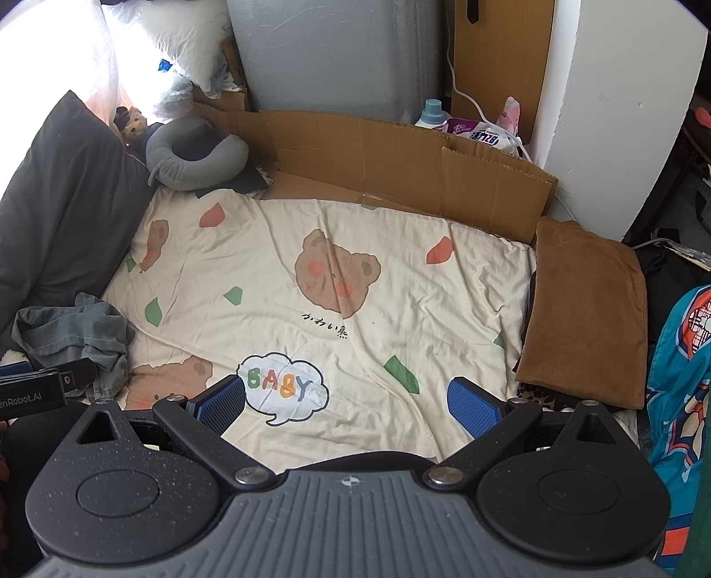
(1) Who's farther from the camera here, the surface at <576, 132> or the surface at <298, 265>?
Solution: Looks like the surface at <298, 265>.
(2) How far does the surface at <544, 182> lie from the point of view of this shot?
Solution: 506 mm or so.
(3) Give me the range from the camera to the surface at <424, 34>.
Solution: The surface at <424, 34> sits about 578 mm away.
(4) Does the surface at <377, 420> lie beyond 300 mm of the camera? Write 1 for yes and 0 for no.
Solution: 1
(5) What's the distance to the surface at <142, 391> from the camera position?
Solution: Estimated at 594 mm.
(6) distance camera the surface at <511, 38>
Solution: 545 mm.
